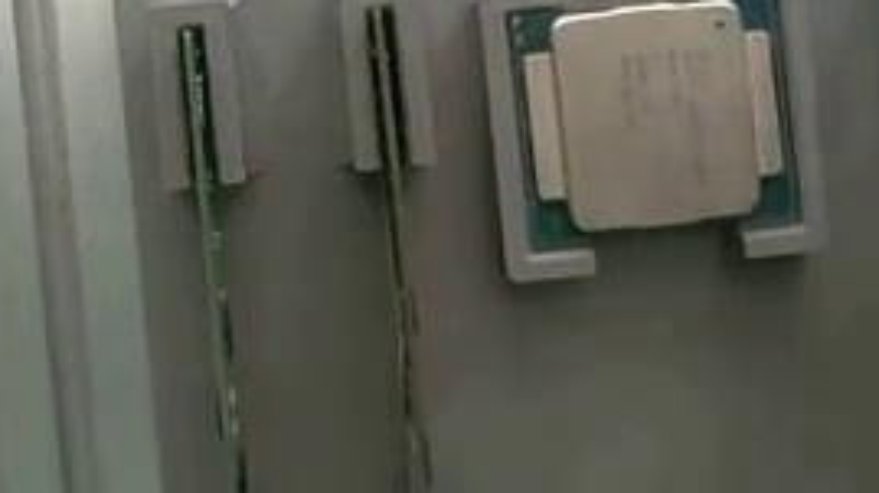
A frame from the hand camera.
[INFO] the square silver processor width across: 1.5 in
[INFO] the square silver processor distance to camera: 9.9 in
